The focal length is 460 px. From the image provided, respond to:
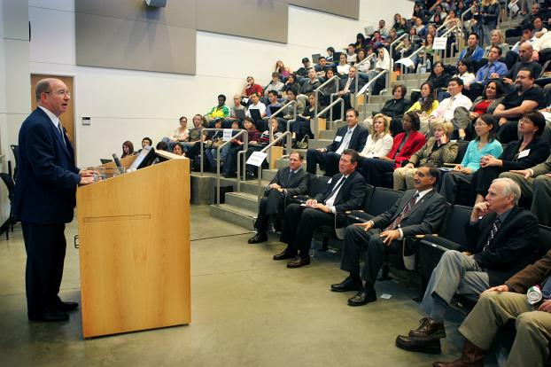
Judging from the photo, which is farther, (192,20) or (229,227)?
(192,20)

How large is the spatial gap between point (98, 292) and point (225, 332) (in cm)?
83

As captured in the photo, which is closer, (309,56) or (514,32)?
(514,32)

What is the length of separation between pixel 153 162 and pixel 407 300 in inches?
88.8

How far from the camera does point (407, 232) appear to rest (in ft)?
11.7

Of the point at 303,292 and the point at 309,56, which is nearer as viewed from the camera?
the point at 303,292

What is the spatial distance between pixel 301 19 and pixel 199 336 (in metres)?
10.6

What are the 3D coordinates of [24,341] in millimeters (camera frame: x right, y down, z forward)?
(-1524, 959, 2770)

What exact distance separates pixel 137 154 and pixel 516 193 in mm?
2724

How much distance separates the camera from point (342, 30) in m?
12.8

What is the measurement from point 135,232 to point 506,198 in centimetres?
233

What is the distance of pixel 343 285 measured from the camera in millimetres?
3811

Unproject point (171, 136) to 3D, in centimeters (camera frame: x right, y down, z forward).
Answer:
(-229, -104, 1006)

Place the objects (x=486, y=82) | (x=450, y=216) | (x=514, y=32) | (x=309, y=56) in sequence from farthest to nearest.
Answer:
1. (x=309, y=56)
2. (x=514, y=32)
3. (x=486, y=82)
4. (x=450, y=216)

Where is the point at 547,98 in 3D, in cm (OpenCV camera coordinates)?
(303, -94, 507)

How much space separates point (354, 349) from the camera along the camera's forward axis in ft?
9.09

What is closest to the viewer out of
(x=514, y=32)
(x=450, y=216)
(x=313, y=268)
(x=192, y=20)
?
(x=450, y=216)

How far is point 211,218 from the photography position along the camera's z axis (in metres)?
6.80

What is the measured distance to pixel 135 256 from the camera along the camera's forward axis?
2.80 m

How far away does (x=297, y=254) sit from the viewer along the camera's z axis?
4.78m

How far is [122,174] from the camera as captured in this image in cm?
277

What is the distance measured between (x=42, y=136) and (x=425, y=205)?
9.33 ft

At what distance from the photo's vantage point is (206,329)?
299 cm
